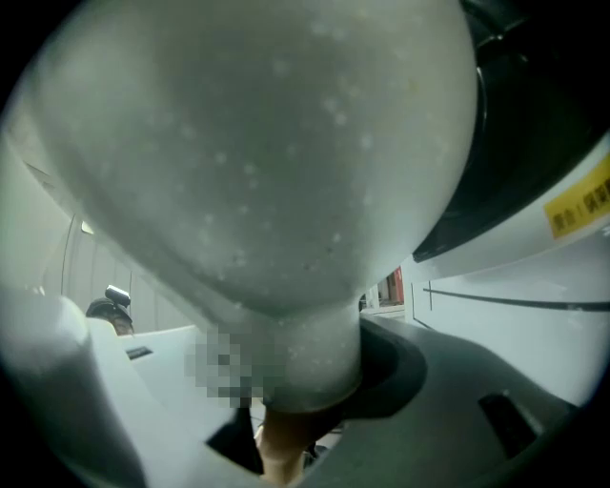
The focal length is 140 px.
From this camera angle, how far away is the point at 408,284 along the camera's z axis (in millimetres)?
298

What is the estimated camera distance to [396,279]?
1473 millimetres

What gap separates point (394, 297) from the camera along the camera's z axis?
1550mm
